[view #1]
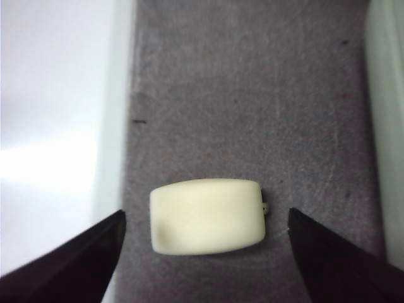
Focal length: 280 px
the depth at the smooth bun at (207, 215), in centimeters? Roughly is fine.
13 centimeters

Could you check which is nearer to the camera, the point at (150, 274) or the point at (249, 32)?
The point at (150, 274)

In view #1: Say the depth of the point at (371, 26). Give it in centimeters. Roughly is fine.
17 centimeters

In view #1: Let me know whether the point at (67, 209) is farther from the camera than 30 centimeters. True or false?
False

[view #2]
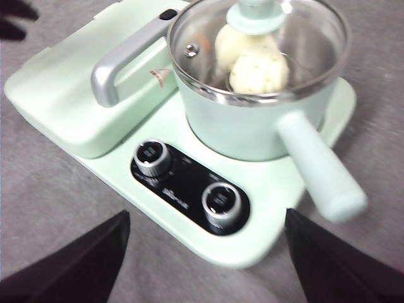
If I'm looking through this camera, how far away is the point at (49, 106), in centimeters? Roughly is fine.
31 centimeters

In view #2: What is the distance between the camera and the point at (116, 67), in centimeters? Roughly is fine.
28 centimeters

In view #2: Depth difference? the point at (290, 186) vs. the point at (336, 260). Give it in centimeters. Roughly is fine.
19 centimeters

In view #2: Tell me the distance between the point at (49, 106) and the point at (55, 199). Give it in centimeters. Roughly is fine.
11 centimeters

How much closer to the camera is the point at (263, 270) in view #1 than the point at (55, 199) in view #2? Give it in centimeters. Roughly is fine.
17 centimeters

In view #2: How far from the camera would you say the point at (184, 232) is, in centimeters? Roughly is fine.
25 centimeters

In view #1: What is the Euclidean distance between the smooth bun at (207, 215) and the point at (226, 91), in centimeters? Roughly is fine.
9 centimeters

